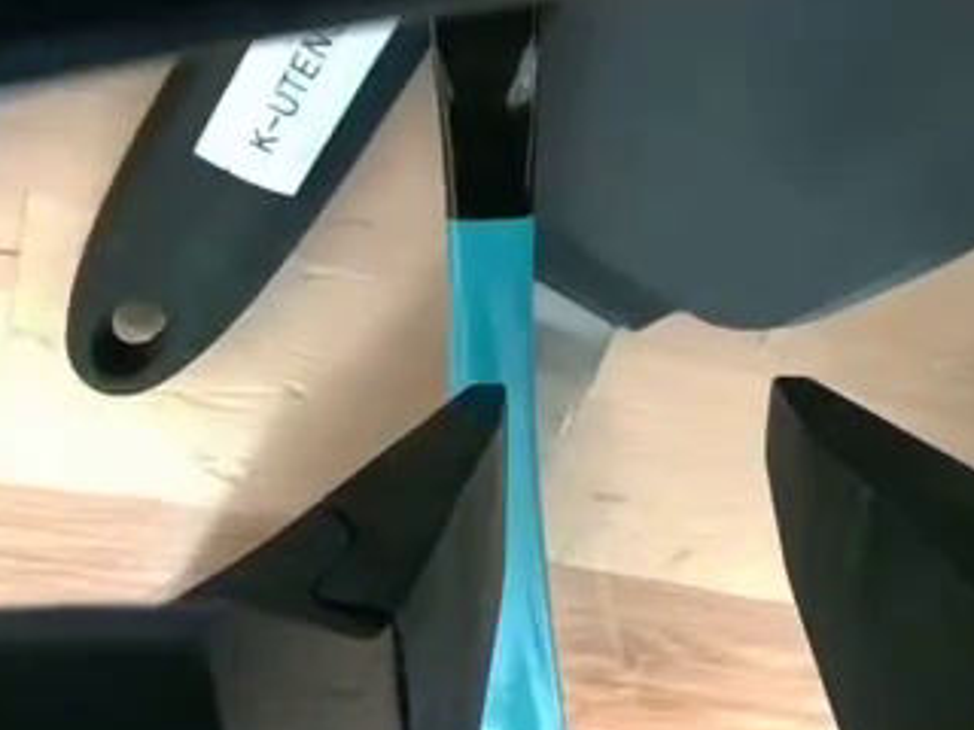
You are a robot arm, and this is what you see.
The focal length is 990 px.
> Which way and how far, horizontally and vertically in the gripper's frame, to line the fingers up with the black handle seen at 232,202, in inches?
left 1.9in; up 0.9in
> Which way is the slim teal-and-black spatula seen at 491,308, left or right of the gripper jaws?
left
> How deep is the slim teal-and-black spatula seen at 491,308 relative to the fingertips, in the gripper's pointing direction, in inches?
0.3in
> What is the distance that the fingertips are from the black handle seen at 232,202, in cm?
5.3cm
